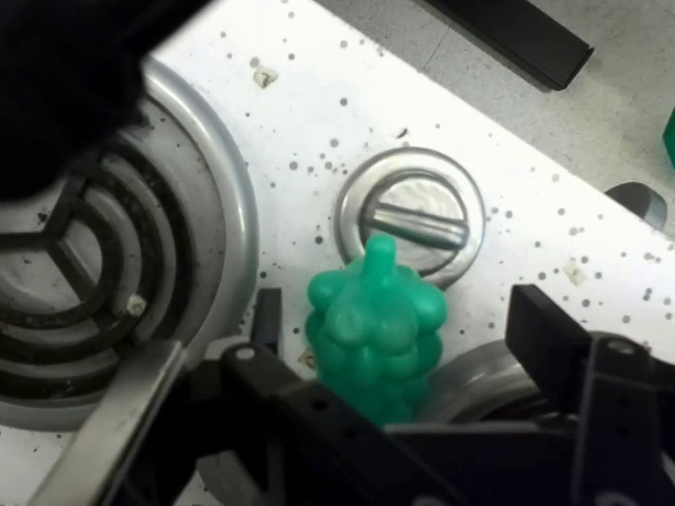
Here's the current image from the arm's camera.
lens-to-knob at (412, 211) distance ... 17.2 cm
the stove at (298, 211) depth from viewpoint ... 18.2 cm
point (224, 141) distance from viewpoint ... 17.0 cm
